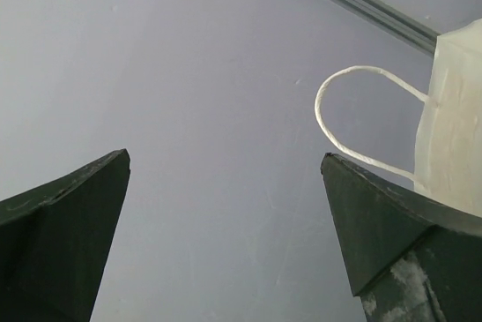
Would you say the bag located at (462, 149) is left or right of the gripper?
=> right
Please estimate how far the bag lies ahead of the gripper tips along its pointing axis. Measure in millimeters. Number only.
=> 80
